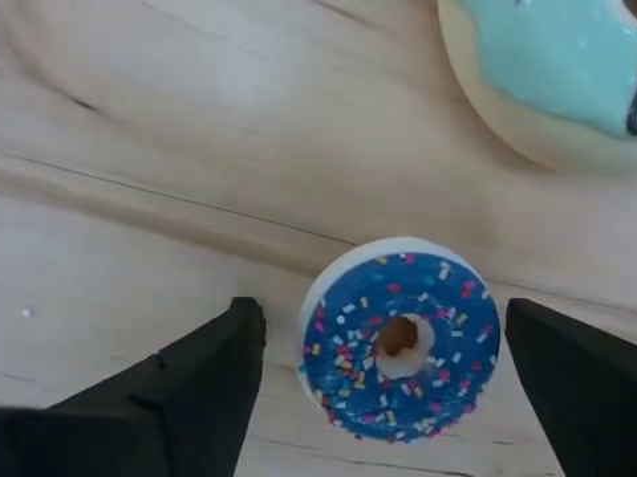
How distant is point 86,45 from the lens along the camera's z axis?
85 millimetres

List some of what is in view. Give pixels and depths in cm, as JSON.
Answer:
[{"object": "larger green-iced donut", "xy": [583, 60], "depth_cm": 7.1}, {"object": "coin-sized blue sprinkled donut", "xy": [400, 339], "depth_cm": 9.0}]

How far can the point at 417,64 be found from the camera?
0.092m

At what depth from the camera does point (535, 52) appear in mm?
74

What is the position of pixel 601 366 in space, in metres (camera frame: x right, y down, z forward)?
(0.048, 0.022, 0.070)

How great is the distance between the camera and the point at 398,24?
0.090m

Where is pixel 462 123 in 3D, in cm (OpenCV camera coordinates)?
(3.2, -2.5, 9.5)

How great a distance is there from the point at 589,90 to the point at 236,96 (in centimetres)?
6.6

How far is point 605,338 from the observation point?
0.257 feet

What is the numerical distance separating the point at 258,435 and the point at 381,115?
0.258 feet

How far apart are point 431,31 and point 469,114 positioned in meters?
0.019

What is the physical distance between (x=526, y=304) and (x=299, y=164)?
62 millimetres

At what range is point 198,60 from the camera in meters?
0.087

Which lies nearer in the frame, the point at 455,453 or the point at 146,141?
the point at 146,141

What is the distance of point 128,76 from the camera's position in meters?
0.087

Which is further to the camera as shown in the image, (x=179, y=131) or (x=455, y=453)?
(x=455, y=453)

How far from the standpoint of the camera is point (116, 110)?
0.088 metres
